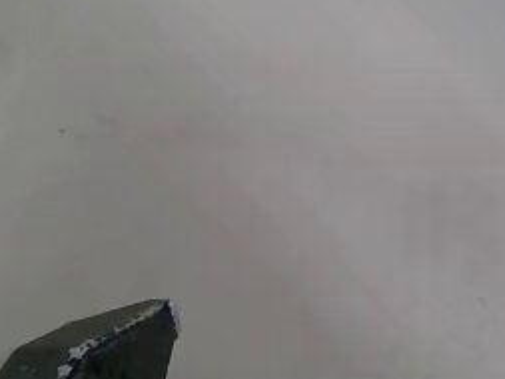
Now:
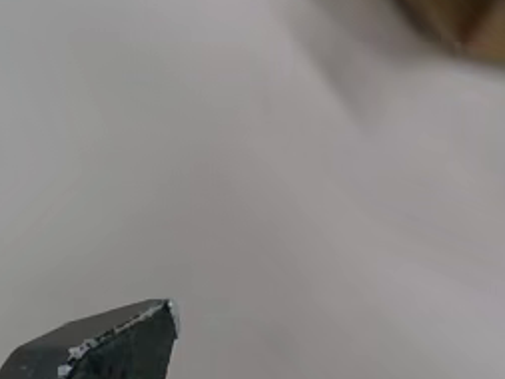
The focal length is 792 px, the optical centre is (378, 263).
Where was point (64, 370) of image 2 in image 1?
on the gripper
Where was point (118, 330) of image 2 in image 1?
on the gripper
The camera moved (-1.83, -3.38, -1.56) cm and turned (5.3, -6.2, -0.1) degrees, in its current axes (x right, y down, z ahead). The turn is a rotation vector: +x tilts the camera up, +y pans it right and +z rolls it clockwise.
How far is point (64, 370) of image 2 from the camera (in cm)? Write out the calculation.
Same point in image 1: it moves with the camera, so can't triangulate
Depth by eye ≈ 7.0 cm
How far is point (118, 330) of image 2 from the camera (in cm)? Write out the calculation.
Same point in image 1: it moves with the camera, so can't triangulate
Depth by eye ≈ 8.0 cm
